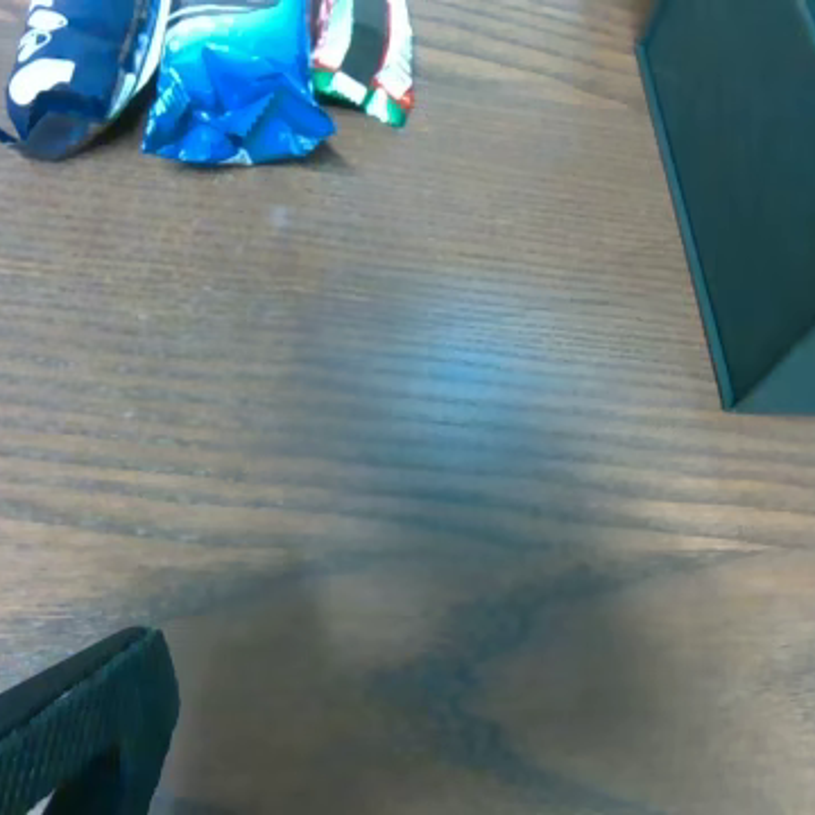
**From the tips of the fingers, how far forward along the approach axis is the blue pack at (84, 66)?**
15.4cm.

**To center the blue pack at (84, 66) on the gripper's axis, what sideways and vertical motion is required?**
11.7cm to the left, then 6.9cm up.

